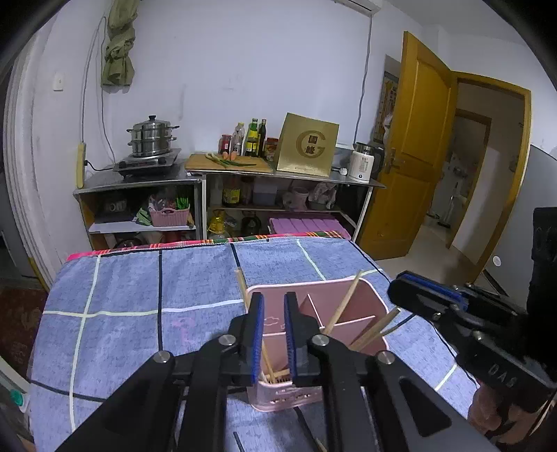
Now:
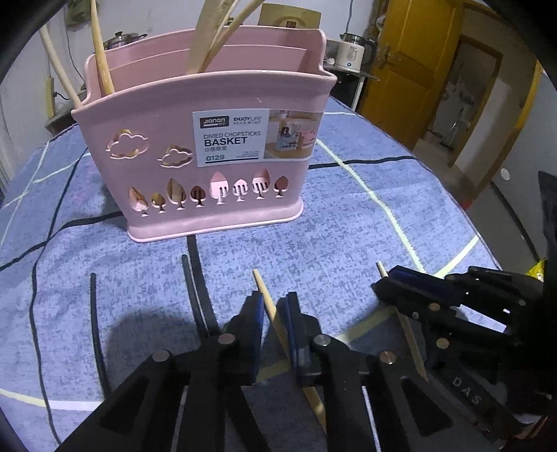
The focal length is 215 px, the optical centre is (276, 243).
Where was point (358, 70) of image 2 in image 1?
[367, 181]
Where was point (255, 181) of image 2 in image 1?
hidden
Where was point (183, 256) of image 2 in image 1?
[297, 420]
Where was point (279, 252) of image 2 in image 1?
hidden
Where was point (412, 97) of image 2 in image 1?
[413, 195]
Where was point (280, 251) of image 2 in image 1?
hidden
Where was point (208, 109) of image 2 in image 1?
hidden
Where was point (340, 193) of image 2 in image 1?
hidden
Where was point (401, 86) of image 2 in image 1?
[404, 186]
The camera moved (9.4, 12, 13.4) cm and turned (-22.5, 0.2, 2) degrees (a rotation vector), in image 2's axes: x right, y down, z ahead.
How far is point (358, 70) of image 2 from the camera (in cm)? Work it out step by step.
Match in image 1: (367, 181)
Lens distortion: too large to triangulate
Depth by eye: about 82.4 cm
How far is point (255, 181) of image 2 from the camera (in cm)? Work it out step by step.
Match in image 1: hidden, so can't triangulate
Depth by eye: about 13.3 cm
